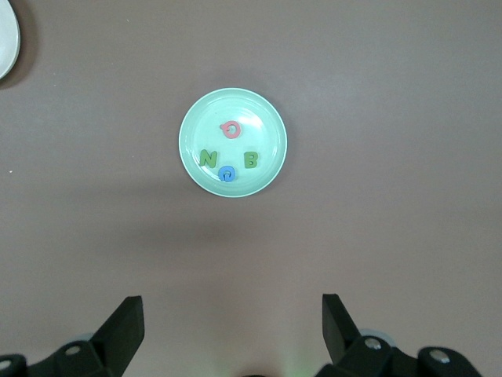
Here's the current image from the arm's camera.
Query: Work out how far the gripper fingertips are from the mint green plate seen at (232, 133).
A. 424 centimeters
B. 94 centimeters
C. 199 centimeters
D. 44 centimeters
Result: D
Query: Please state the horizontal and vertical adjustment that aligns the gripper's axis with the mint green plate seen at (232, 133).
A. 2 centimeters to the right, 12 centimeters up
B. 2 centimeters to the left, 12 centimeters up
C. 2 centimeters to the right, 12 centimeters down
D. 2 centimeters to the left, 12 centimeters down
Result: B
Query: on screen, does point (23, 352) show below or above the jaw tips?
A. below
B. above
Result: A
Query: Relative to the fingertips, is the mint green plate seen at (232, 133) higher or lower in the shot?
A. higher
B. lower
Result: A
